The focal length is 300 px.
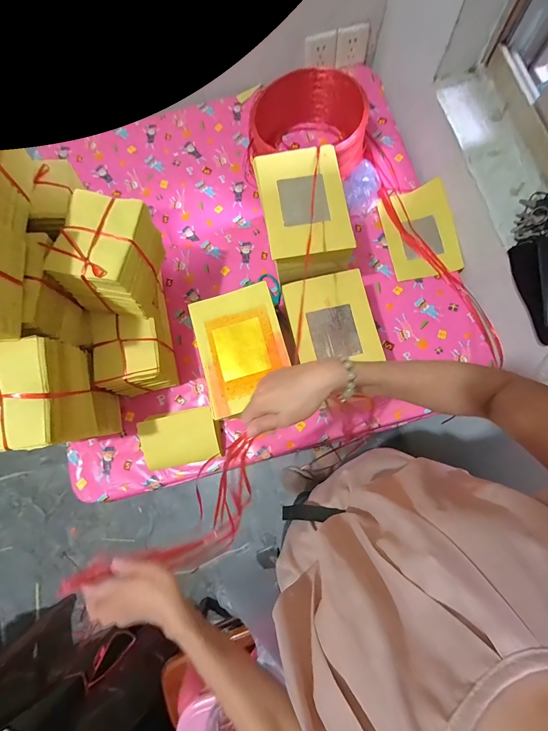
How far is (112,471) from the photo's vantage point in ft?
2.156

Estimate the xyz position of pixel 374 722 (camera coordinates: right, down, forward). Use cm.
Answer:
(5.8, 20.5, 16.0)

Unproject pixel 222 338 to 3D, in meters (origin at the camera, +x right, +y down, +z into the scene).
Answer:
(-0.096, -0.048, 0.573)

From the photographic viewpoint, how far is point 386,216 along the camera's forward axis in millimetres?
763

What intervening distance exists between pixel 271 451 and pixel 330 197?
20.88 inches

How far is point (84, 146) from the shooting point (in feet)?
2.817

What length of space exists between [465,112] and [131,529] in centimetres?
173.9

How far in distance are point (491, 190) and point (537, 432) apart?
0.582 m

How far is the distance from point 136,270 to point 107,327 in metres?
0.138

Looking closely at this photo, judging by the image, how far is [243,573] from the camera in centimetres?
121.6

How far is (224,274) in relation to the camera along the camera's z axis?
76.9cm

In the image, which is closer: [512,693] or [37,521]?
[512,693]

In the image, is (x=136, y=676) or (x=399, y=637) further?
(x=136, y=676)

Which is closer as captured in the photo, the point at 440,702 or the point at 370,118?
the point at 440,702

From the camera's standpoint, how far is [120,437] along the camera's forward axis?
2.209 feet

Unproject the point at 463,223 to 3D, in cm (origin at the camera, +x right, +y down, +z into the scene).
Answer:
(44.3, -32.6, 69.5)

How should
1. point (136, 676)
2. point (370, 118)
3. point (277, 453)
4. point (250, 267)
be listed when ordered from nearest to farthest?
point (277, 453) → point (250, 267) → point (370, 118) → point (136, 676)

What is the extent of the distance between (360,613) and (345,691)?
0.143 ft

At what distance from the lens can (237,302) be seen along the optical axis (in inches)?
23.08

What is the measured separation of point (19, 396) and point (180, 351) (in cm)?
31.6

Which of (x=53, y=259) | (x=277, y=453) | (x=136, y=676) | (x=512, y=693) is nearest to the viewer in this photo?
(x=512, y=693)

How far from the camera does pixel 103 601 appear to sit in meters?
0.408

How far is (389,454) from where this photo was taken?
522 mm
